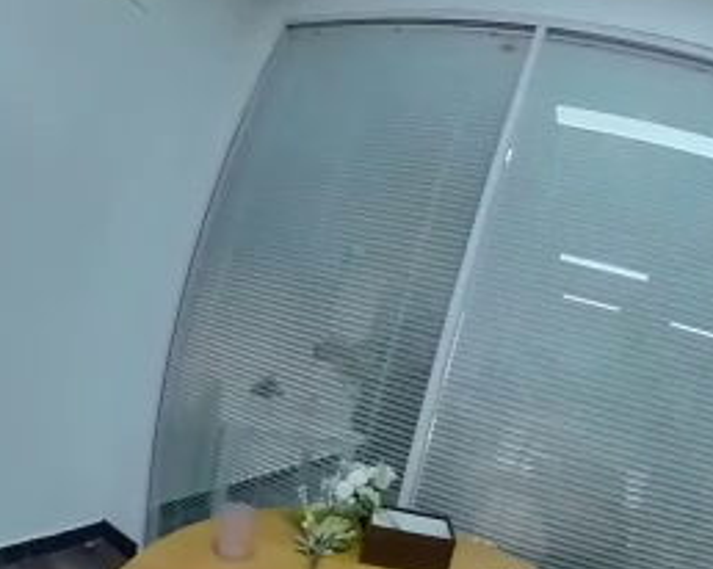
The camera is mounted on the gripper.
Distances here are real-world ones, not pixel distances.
The distance separating point column 136, row 410 and point column 169, row 244 is roughly sixty-nine centimetres.
The z-distance from the camera to point column 297, row 252 is one hundred fifty-nine centimetres.
In camera coordinates, point column 225, row 305 has a depth of one hundred seventy-one centimetres.
Depth comparison of point column 404, row 178 and point column 136, row 410: the farther is point column 136, row 410.
From the viewpoint of this photo, point column 169, row 244 is one hundred eighty-six centimetres away.
In camera coordinates, point column 584, row 183 has a depth of one hundred fifteen centimetres.
From where the picture was taken, point column 653, row 269 is about ninety-nine centimetres away.
A string stretched from point column 404, row 178 to point column 225, row 305 would measure eighty-four centimetres.
